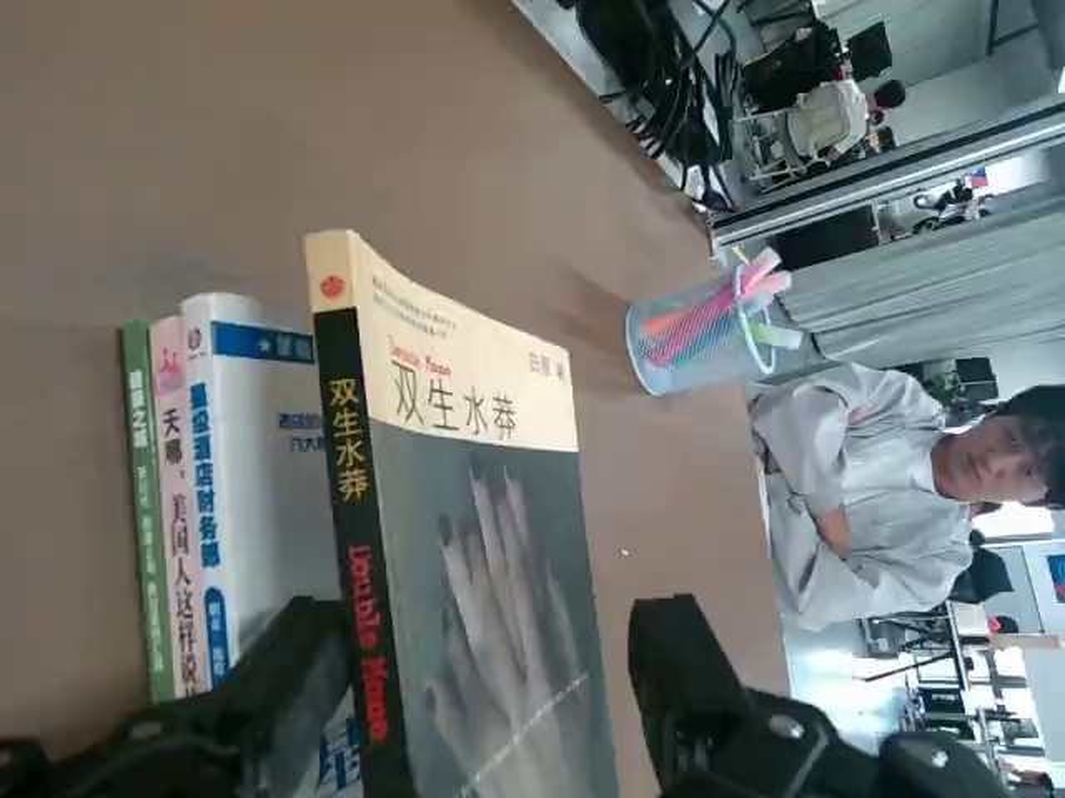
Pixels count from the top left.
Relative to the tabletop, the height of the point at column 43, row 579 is 0.0 centimetres.
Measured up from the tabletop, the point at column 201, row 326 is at 4.3 centimetres.
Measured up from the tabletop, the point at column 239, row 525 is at 4.5 centimetres.
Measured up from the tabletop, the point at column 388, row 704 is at 9.3 centimetres.
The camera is 20.4 centimetres above the tabletop.
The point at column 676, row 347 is 3.9 centimetres above the tabletop.
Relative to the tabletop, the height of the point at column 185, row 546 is 2.4 centimetres.
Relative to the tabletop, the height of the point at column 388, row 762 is 9.2 centimetres.
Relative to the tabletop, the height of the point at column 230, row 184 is 0.0 centimetres.
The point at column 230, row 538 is 4.5 centimetres above the tabletop.
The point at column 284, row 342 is 4.6 centimetres above the tabletop.
